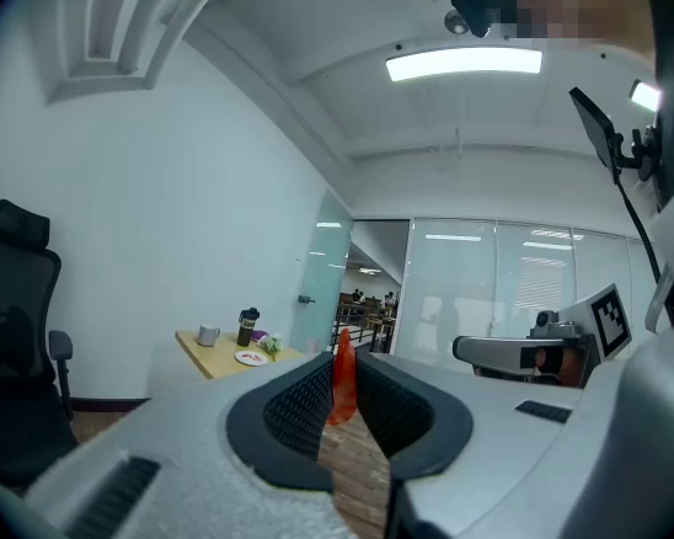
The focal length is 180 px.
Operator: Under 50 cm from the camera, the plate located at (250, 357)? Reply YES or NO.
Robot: NO
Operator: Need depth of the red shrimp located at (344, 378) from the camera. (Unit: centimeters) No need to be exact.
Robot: Around 10 cm
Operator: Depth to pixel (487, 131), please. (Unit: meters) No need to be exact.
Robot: Around 1.61 m
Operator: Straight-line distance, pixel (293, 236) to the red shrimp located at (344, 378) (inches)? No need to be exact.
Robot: Around 74 in
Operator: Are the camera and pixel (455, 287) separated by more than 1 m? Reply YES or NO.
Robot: YES
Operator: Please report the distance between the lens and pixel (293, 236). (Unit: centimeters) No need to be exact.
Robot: Around 189 cm
